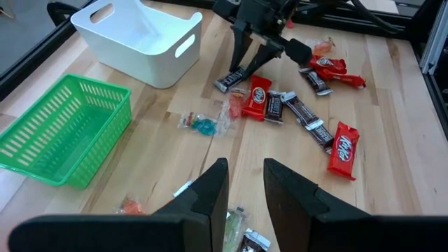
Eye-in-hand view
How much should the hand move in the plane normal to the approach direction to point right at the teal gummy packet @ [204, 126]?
Left: 4.5cm, down: 6.3cm.
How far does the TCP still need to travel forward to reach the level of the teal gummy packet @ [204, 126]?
~23.8cm.
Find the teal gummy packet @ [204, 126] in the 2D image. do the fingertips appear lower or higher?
Lower.
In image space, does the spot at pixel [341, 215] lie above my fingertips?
No.
